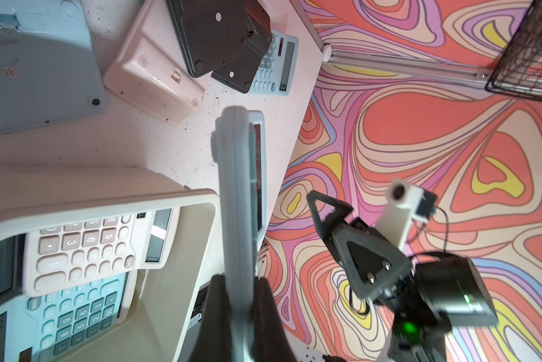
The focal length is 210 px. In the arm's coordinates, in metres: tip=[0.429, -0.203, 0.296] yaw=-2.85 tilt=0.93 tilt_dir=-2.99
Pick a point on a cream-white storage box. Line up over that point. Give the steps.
Cream-white storage box: at (83, 206)
Going straight down, the gripper lands at: (56, 131)
Offset right in the image ~ -0.024 m (measured parallel to the ground, though from here the point appears right of the landing spot)
Offset up in the image ~ -0.008 m
Image right, in the arm's axes = (cos(yaw), sin(yaw)) = (cos(-2.85), sin(-2.85)) = (-0.958, -0.287)
Image up, in the arm's axes = (-sin(yaw), cos(yaw)) = (0.287, -0.958)
Move = offset right * image right + offset up * image up = -0.024 * (-0.958, -0.287) + (-0.008) * (0.287, -0.958) = (0.021, 0.015) m
Goal = tip + move = (0.429, -0.203) + (0.021, 0.015) = (0.450, -0.188) m
Length of the move = sqrt(0.021**2 + 0.015**2) = 0.026 m
Lined up before the move (within 0.02 m)? 0.026 >= 0.02, so no
